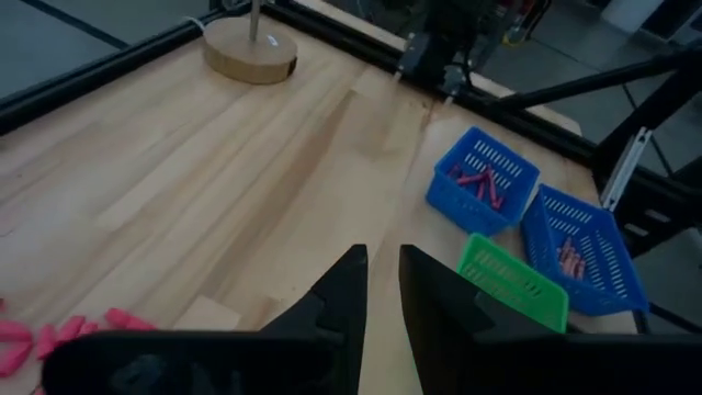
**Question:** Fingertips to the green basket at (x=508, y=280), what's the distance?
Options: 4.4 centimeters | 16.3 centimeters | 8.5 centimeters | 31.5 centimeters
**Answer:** 31.5 centimeters

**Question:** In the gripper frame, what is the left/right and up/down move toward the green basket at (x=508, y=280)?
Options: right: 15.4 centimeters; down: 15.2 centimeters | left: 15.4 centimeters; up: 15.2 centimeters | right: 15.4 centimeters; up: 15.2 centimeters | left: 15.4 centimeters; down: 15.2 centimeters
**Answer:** right: 15.4 centimeters; down: 15.2 centimeters

